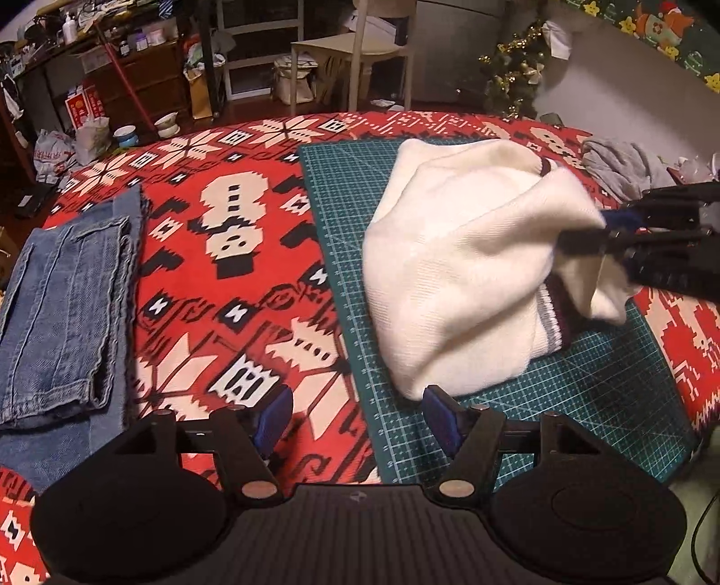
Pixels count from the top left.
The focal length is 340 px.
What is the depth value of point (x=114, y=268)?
20.5 centimeters.
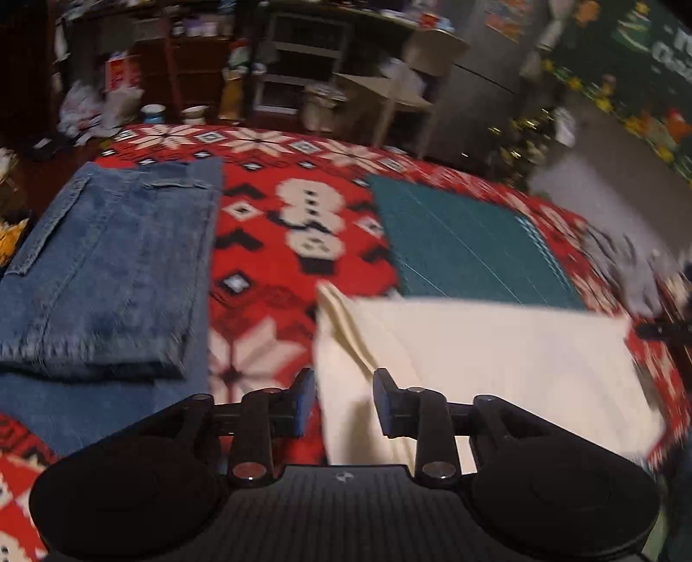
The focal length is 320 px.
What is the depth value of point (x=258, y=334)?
20.8 centimeters.
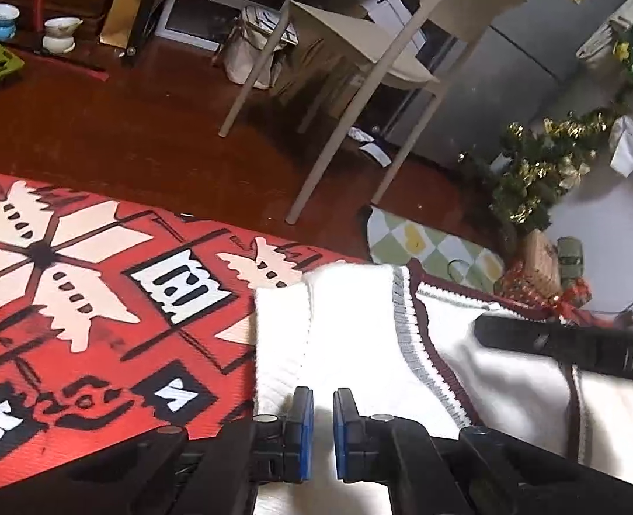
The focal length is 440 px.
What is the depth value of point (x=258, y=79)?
145.9 centimeters.
